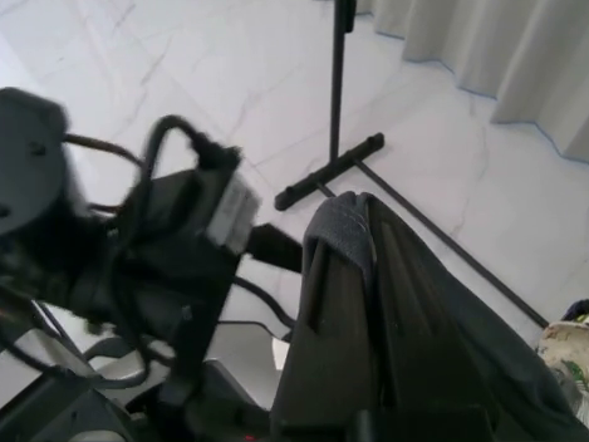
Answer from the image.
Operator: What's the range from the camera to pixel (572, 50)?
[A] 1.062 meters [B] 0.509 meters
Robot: A
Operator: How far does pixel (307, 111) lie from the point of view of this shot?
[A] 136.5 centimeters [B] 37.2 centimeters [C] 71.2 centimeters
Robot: A
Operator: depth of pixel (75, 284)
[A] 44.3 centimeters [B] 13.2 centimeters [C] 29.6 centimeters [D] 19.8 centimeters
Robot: D
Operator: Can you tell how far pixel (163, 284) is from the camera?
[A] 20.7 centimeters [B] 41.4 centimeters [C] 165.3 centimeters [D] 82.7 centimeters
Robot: A
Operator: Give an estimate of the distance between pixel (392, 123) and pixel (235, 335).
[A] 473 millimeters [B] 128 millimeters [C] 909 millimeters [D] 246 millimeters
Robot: C
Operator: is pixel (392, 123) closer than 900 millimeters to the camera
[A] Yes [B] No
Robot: B
